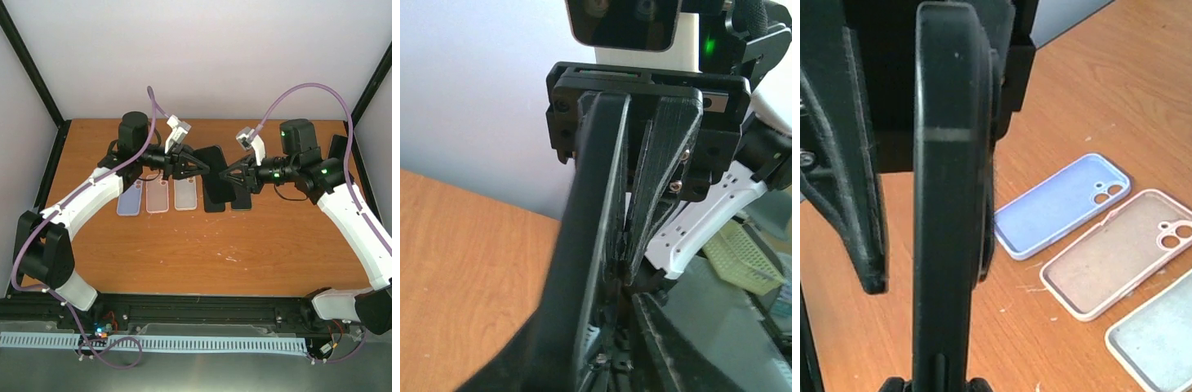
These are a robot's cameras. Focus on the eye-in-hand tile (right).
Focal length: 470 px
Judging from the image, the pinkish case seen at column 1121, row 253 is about 154 mm long.
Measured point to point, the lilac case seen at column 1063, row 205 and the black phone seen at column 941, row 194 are 483 mm apart.
